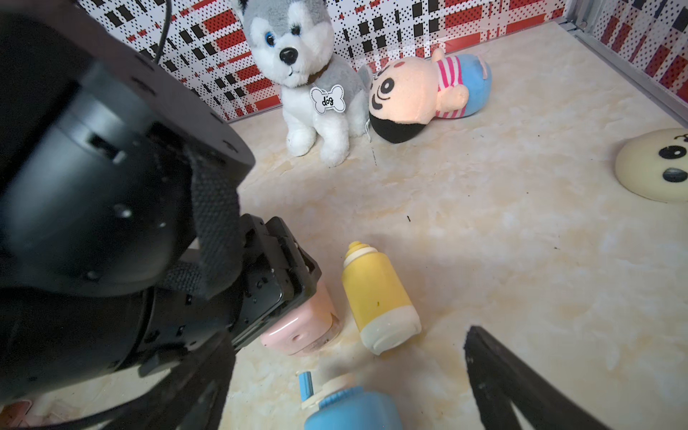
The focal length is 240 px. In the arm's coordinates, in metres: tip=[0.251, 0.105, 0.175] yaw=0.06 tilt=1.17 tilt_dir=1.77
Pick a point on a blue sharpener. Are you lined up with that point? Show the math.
Blue sharpener: at (349, 409)
Going straight down, the gripper lands at: (404, 390)
Error right in the picture: about -0.026 m
Error up in the picture: about -0.014 m
Picture right, in the arm's axes = (cos(yaw), sin(yaw)) = (cos(0.06), sin(0.06)) = (0.998, 0.060)
Picture up, in the arm's axes = (-sin(yaw), cos(yaw)) = (-0.060, 0.998)
Move = error right * picture right + error up * picture up = -0.026 * (0.998, 0.060) + (-0.014) * (-0.060, 0.998) = (-0.025, -0.016) m
Target = tip + move = (0.251, 0.105) + (-0.025, -0.016) = (0.226, 0.089) m
Length of the move = sqrt((-0.025)^2 + (-0.016)^2) = 0.030 m
Lined up (within 0.02 m)? 0.030 >= 0.02, so no
